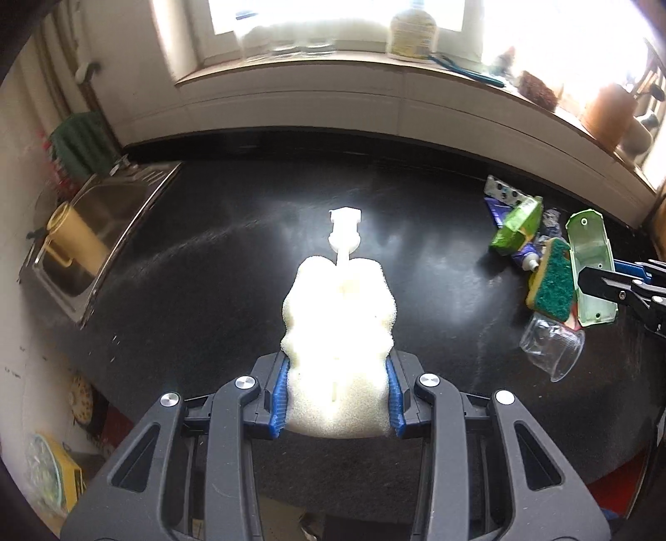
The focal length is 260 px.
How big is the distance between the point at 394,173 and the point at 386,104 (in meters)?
0.122

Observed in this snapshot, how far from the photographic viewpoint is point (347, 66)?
303mm

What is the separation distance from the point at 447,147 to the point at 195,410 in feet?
1.562

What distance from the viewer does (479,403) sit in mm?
70

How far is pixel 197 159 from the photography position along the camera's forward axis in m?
0.461

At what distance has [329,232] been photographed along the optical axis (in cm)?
33.5

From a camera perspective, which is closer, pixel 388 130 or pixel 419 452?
pixel 419 452

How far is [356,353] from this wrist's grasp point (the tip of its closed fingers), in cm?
3.8

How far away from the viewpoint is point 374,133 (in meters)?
0.399

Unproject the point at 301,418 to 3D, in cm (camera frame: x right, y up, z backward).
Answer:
(-1.2, -5.4, -8.2)

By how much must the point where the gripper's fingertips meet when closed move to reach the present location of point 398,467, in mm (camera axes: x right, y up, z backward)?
(63, -156, -57)

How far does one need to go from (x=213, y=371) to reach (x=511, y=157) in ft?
1.843

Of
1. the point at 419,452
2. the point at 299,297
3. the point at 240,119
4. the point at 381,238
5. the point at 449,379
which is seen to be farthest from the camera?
the point at 240,119

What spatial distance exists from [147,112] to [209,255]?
1.564ft

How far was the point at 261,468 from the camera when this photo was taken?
0.189m

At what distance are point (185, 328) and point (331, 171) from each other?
1.060 feet

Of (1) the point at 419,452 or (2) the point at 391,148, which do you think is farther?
(2) the point at 391,148

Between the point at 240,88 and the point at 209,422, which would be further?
the point at 240,88

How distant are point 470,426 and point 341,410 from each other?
4.6cm

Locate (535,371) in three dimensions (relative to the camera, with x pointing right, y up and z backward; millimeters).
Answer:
(246, -123, -221)

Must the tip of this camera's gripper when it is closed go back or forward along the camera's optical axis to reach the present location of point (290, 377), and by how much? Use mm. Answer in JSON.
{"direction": "back", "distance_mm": 42}

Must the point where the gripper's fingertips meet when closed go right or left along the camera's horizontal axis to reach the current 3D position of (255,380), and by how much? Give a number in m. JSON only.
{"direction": "left", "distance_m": 0.026}

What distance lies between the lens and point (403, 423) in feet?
0.217

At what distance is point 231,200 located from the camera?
377 mm

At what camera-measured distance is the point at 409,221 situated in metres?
0.340

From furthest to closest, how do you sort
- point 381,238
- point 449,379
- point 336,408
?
point 381,238, point 449,379, point 336,408

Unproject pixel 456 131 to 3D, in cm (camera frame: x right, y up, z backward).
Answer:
(20.6, 23.5, -35.0)
